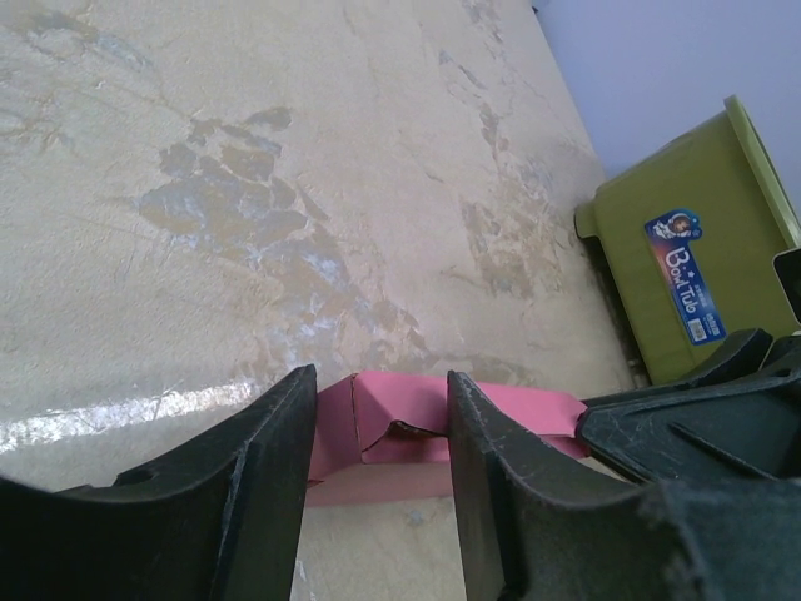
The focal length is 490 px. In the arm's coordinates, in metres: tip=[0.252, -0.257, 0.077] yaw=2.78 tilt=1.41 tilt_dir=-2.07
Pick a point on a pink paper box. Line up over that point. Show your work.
Pink paper box: at (379, 451)
Spot straight below the gripper: (381, 385)
Gap right in the picture ~ 0.001 m
Gap up in the picture ~ -0.020 m
Picture right, in the arm's axes = (cos(yaw), sin(yaw)) = (cos(2.78), sin(2.78)) = (-0.935, 0.354)
Picture up, in the arm's axes = (-sin(yaw), cos(yaw)) = (-0.354, -0.935)
Move = gap right * picture right + gap up * picture up = 0.001 * (-0.935, 0.354) + (-0.020) * (-0.354, -0.935) = (0.006, 0.019) m
Target = tip + move = (0.252, -0.257) + (0.006, 0.019) = (0.258, -0.238) m
Distance to move = sqrt(0.006**2 + 0.019**2) = 0.01992 m
Lined up before the move (within 0.02 m)? 0.01992 < 0.02, so yes
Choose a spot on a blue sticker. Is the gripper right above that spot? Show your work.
Blue sticker: at (671, 232)
Spot straight below the gripper: (381, 385)
Gap right in the picture ~ 0.325 m
Gap up in the picture ~ 0.220 m
Picture right, in the arm's axes = (cos(yaw), sin(yaw)) = (cos(2.78), sin(2.78)) = (-0.935, 0.354)
Picture up, in the arm's axes = (-sin(yaw), cos(yaw)) = (-0.354, -0.935)
Move = gap right * picture right + gap up * picture up = 0.325 * (-0.935, 0.354) + 0.220 * (-0.354, -0.935) = (-0.382, -0.091) m
Target = tip + move = (0.252, -0.257) + (-0.382, -0.091) = (-0.130, -0.348) m
Distance to move = sqrt((-0.382)**2 + (-0.091)**2) = 0.393 m
Lined up (within 0.02 m)? 0.393 >= 0.02, so no
